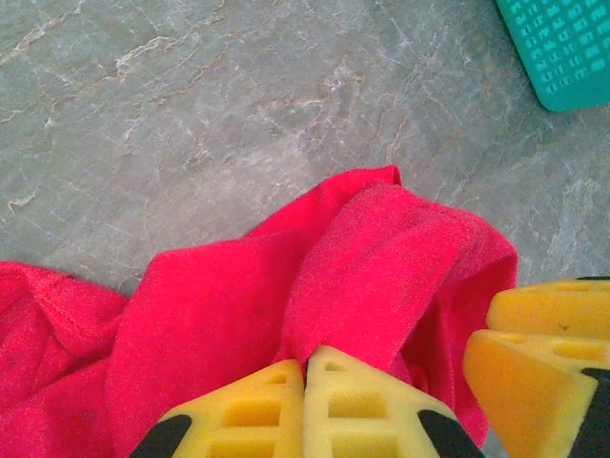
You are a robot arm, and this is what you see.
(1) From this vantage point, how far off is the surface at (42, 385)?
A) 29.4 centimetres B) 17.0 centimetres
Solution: B
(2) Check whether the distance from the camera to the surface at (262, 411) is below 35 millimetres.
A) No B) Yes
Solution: A
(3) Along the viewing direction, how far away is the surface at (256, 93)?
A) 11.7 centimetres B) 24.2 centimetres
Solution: B
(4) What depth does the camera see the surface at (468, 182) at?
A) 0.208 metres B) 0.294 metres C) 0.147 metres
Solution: B
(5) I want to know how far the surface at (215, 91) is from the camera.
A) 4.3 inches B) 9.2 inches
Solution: B
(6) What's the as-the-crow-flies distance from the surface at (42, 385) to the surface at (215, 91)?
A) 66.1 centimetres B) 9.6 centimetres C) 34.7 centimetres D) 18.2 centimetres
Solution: D
